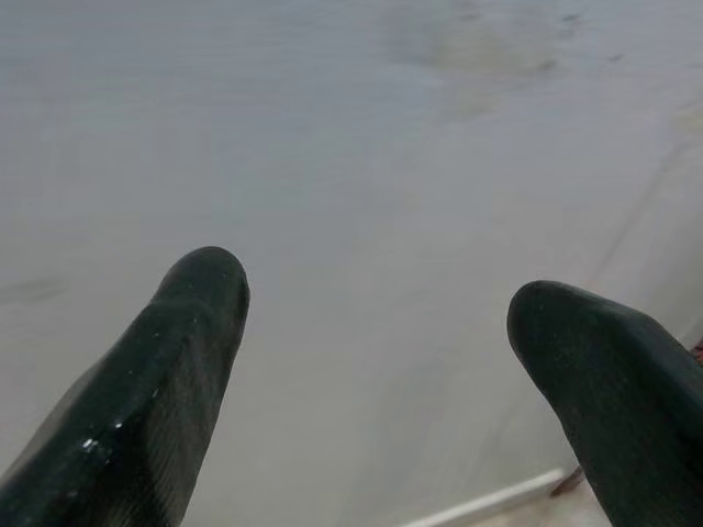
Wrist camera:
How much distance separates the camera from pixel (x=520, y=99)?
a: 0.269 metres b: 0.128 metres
a

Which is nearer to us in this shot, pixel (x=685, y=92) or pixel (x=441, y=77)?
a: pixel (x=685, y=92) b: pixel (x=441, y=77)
b

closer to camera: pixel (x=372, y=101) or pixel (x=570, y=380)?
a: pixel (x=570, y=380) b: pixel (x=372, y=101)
a

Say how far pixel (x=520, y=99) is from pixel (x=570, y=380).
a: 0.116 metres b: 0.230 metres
b

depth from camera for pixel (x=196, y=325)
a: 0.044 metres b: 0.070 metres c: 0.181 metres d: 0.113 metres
b

